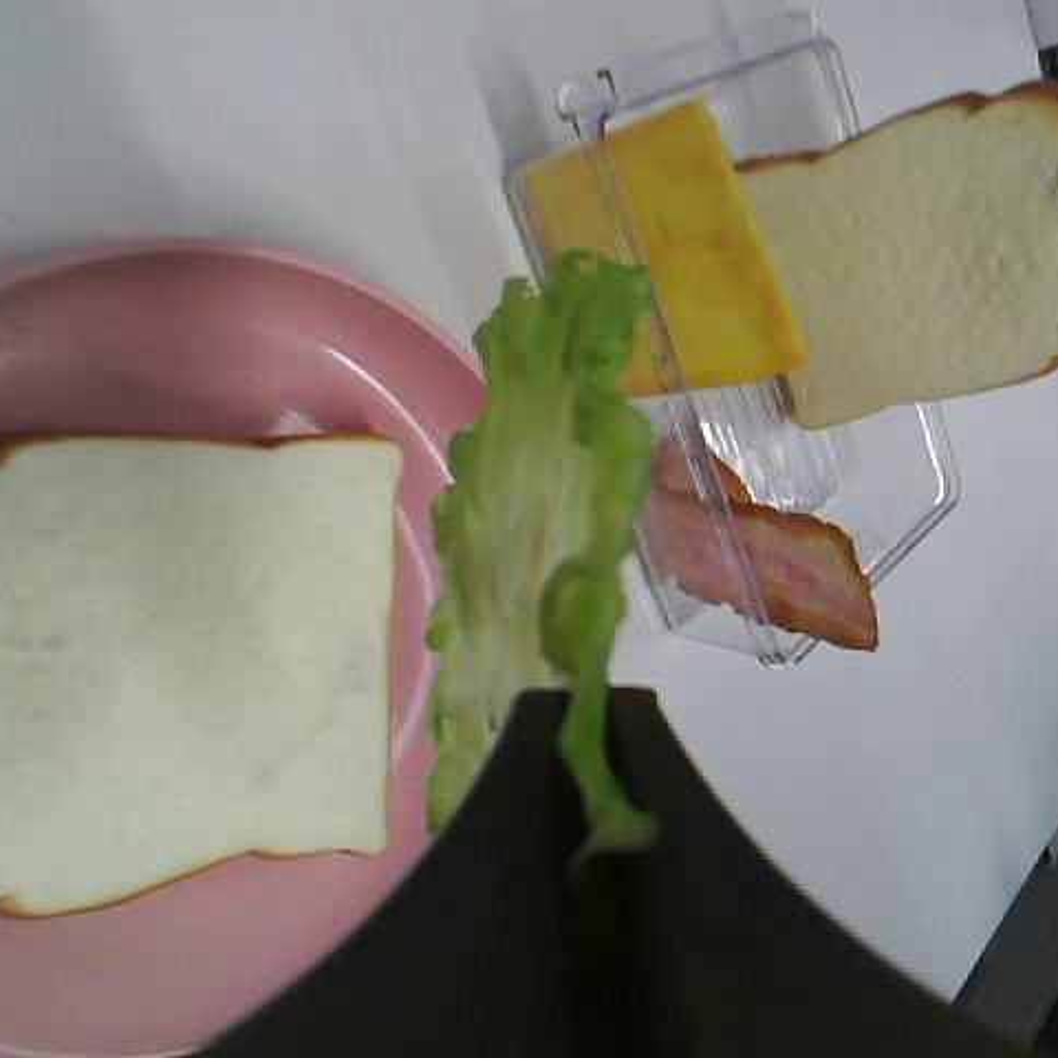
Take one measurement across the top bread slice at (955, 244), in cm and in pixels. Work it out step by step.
True span ≈ 9.7 cm
Endpoints: (924, 109), (988, 386)
Span in the image = √((988 − 924)² + (386 − 109)²) = 284 px
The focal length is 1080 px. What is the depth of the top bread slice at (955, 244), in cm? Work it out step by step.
Distance from the camera = focal length × true span ÷ span in the image = 1080 × 9.7 ÷ 284 = 36.9 cm
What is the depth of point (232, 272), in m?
0.254
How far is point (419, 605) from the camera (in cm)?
30.7
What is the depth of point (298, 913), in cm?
28.3
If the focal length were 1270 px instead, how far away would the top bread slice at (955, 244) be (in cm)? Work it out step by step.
Distance from the camera = focal length × true span ÷ span in the image = 1270 × 9.7 ÷ 284 = 43.4 cm
